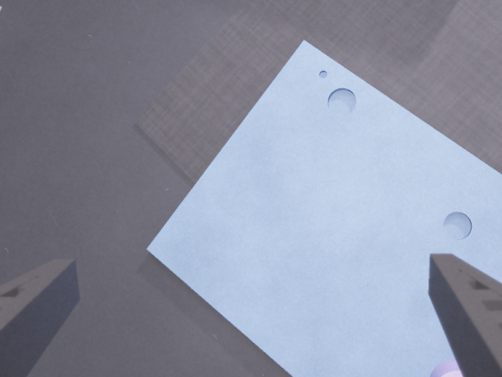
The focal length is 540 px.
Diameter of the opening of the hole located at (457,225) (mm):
16 mm
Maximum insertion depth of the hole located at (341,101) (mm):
5 mm
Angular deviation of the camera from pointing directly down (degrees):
16°
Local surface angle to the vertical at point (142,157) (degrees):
90°
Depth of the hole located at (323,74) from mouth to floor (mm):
3 mm
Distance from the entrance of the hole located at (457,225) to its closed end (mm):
5 mm
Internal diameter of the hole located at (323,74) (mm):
5 mm
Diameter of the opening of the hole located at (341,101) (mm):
18 mm
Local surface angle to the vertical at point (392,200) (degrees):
90°
